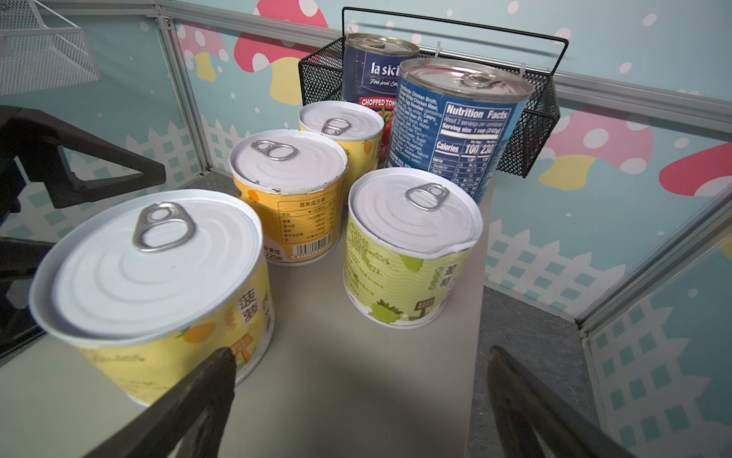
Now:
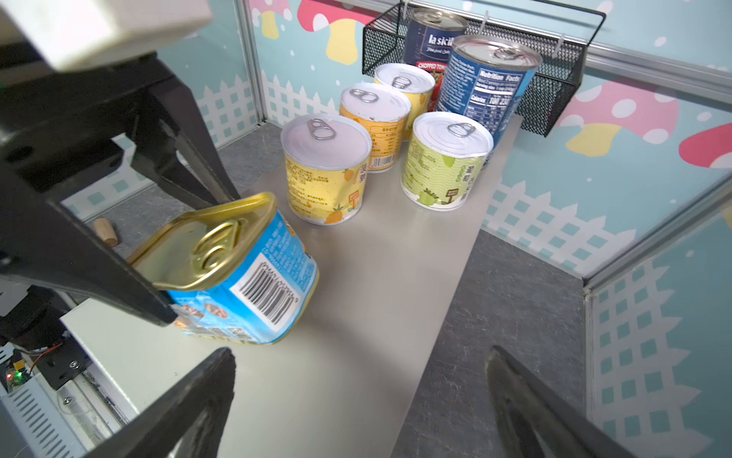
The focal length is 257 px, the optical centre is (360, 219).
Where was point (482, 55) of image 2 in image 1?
[445, 83]
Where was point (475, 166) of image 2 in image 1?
[458, 264]
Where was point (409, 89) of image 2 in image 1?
[347, 135]
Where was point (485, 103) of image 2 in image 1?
[459, 153]
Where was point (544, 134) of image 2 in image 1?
[523, 174]
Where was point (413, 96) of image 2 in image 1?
[353, 145]
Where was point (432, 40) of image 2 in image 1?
[376, 69]
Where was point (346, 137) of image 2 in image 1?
[214, 238]
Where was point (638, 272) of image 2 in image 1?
[635, 312]
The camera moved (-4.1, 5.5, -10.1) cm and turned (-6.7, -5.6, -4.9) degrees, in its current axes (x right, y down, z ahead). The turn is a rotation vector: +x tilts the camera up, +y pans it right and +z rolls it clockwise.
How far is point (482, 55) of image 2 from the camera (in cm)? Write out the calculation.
Match in image 1: (445, 83)
Lens distortion: small, but non-square pixels can throw off triangulation
Estimated depth ≈ 23.6 cm
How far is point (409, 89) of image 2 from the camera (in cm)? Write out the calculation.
Match in image 1: (347, 135)
Lens distortion: small, but non-square pixels can throw off triangulation
Estimated depth ≈ 29.9 cm
